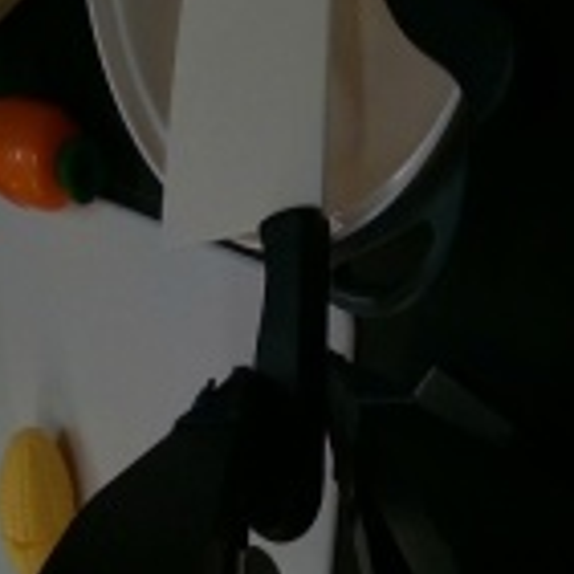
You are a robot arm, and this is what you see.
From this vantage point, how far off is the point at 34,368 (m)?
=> 0.340 m
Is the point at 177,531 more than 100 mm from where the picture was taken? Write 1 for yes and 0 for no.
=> 0
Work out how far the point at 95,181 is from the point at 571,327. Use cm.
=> 18.5 cm
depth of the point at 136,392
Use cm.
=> 29.4 cm
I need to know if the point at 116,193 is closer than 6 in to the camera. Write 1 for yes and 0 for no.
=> 0
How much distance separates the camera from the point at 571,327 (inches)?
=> 6.9 in
